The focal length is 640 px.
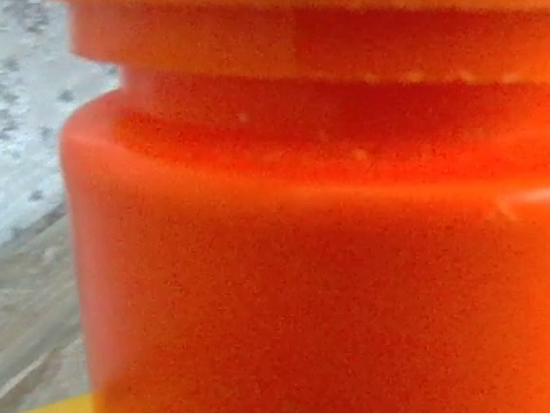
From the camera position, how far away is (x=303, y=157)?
1.82 inches

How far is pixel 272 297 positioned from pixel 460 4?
0.080 ft

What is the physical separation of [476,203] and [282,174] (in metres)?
0.014

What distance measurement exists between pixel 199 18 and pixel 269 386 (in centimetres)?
2.8

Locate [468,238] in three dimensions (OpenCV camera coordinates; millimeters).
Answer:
(13, 2, 43)

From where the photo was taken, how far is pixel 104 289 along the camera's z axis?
5.5 centimetres

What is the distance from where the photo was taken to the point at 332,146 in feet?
0.152

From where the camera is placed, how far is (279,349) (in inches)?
1.88

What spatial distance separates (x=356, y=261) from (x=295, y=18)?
0.017 m

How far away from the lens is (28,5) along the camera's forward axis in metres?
0.515

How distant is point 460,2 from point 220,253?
24mm

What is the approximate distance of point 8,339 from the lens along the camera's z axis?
1.535ft

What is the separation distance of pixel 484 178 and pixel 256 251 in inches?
0.67

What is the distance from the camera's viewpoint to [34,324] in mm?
475

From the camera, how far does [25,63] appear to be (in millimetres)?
527

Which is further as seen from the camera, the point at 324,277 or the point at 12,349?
the point at 12,349

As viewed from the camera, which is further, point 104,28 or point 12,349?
point 12,349

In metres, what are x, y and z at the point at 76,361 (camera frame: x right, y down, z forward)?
(-0.127, 0.100, 0.442)

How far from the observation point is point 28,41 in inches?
20.63

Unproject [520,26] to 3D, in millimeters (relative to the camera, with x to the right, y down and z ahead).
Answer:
(17, -13, 42)
